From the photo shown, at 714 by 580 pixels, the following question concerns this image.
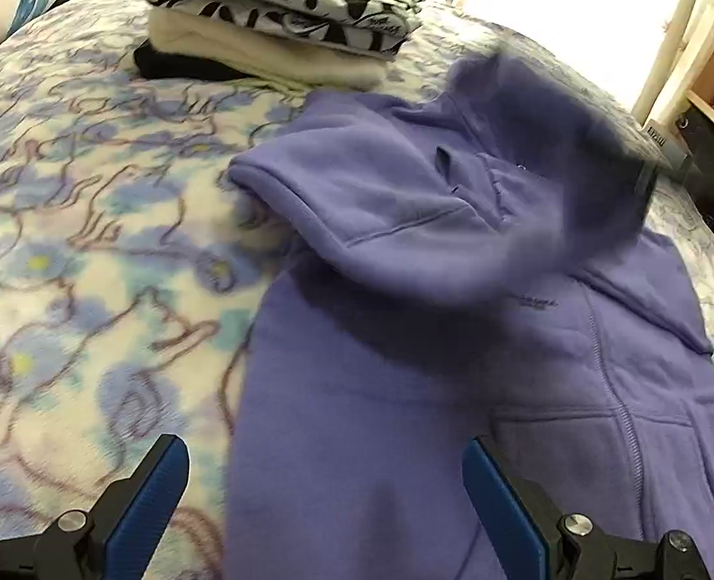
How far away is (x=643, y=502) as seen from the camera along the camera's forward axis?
17.8 centimetres

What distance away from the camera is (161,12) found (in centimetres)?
29.8

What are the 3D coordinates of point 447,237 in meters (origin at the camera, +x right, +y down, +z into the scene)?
(0.055, -0.032, 0.238)

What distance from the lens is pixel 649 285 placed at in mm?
356

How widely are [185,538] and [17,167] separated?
303 mm

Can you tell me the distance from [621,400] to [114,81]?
1.806ft

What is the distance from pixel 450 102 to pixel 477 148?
5.7 centimetres

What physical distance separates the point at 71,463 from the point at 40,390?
0.133 ft

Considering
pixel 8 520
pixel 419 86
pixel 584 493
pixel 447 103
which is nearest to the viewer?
pixel 8 520

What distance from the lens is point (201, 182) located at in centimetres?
26.5

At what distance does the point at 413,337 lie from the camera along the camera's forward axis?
0.698 ft

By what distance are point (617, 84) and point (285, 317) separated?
150.6 cm

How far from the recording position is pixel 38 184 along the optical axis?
0.716 ft

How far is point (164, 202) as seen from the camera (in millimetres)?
241

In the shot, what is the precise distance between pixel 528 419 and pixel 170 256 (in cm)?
22.5

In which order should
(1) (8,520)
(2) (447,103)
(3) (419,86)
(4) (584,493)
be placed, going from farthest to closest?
(3) (419,86) > (2) (447,103) > (4) (584,493) > (1) (8,520)

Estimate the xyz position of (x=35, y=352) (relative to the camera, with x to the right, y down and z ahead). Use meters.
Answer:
(-0.158, 0.026, 0.149)

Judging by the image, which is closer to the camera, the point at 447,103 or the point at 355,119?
the point at 355,119

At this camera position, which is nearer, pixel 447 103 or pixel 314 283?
pixel 314 283

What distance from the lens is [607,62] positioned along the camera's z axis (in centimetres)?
104.5

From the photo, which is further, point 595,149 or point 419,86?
point 419,86

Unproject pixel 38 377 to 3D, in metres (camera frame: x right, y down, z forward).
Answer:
(-0.151, 0.037, 0.142)

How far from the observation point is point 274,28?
0.328 m
